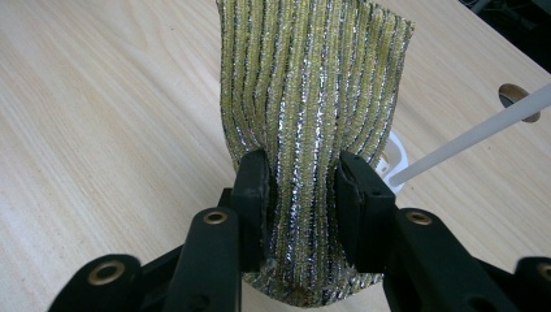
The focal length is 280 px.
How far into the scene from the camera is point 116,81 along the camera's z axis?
8.26 inches

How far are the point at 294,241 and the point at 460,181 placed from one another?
21.2 centimetres

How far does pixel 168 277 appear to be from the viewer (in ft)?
0.220

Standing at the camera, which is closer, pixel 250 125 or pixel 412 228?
pixel 412 228

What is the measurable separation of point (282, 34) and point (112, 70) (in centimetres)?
17.8

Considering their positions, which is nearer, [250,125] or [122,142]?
[250,125]

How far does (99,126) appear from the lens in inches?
7.60

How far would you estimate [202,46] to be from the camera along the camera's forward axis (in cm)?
24.0

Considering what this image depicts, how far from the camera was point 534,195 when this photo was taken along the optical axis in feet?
0.819

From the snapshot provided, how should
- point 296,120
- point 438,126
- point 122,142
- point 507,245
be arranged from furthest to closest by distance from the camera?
1. point 438,126
2. point 507,245
3. point 122,142
4. point 296,120

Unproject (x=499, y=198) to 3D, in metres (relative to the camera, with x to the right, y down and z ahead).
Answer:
(0.193, 0.037, 0.240)

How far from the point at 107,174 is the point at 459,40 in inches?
14.81

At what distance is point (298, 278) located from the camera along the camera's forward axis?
0.090 meters

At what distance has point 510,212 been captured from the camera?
0.775 feet

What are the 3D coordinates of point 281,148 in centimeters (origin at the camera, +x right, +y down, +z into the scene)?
(0.2, -0.2, 9.1)

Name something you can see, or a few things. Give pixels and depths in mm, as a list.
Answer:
- ribbed cloth (312, 98): 90 mm

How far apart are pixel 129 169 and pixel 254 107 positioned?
12.8cm

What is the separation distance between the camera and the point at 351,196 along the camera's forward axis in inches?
3.10
